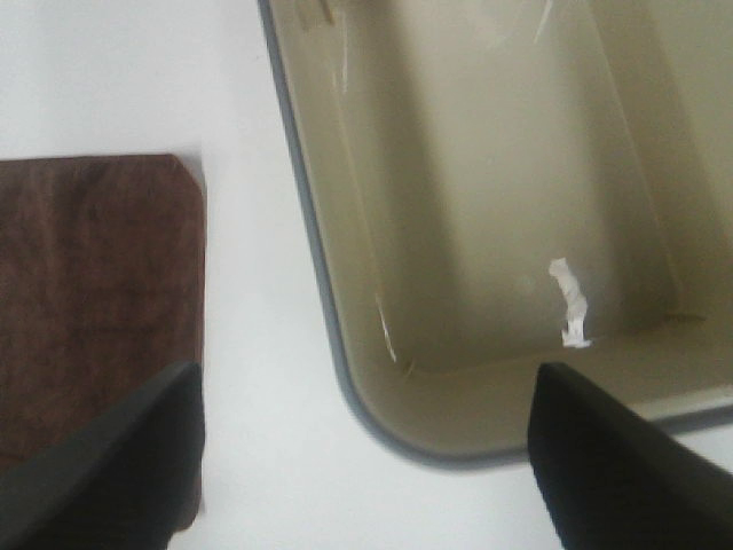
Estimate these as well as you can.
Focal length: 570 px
[request] What two moves in the plane perpendicular to the gripper's axis would put the TCP in line with the beige bin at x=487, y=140? Give it in centimeters.
[reply] Just 9.4 centimetres right and 0.1 centimetres up.
[request] Camera distance of the dark reddish-brown towel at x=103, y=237? Give it in centimeters.
[reply] Estimated at 44.5 centimetres.
[request] fingertips to the beige bin, forward component along the gripper's axis only? Give it in centimeters.
[reply] Around 31.7 centimetres to go.
[request] You're trying to reach the dark reddish-brown towel. Move left or right?
[reply] For the dark reddish-brown towel, it's left.
